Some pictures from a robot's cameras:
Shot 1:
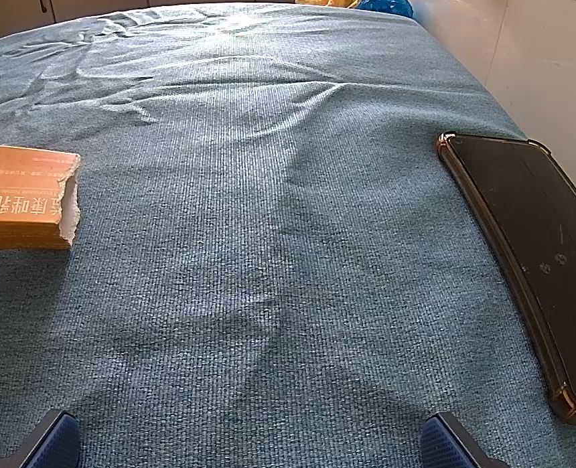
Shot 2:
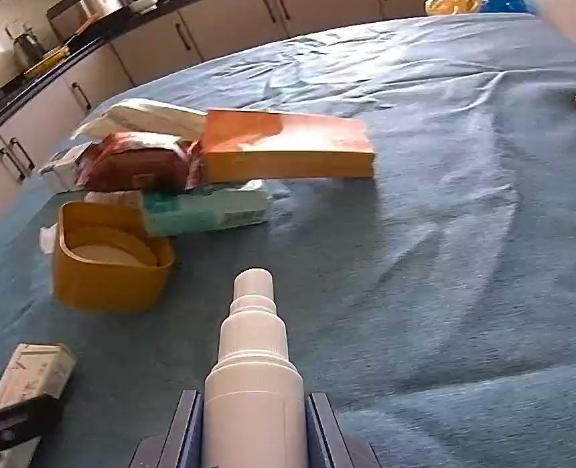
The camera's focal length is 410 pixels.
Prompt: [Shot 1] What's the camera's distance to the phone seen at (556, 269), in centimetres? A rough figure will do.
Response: 15 cm

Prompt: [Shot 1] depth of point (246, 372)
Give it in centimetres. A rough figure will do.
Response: 12 cm

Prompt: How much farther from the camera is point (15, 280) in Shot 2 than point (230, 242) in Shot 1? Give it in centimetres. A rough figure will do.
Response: 14 cm

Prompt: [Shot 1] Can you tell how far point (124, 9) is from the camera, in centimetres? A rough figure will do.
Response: 123 cm

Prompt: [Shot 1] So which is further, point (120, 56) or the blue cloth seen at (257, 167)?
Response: point (120, 56)

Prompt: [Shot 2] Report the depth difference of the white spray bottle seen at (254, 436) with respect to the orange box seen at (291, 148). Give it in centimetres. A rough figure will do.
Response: -14 cm

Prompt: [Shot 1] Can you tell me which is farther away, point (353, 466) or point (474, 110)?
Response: point (474, 110)

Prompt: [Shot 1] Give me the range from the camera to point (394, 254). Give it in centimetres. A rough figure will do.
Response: 16 cm

